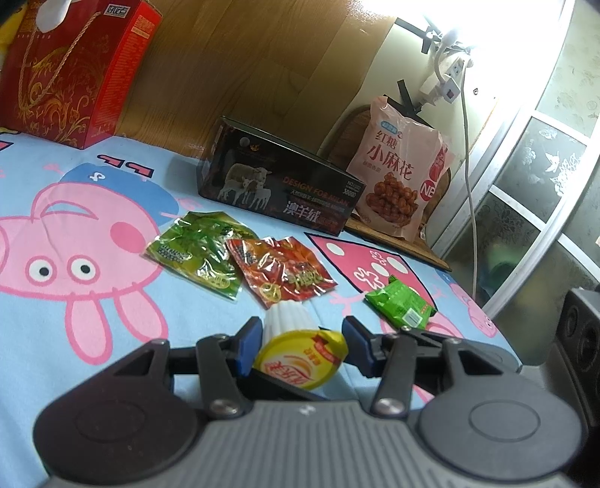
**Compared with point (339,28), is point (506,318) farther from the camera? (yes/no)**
Yes

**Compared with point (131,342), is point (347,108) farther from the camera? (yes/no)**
Yes

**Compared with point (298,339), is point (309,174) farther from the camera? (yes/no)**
Yes

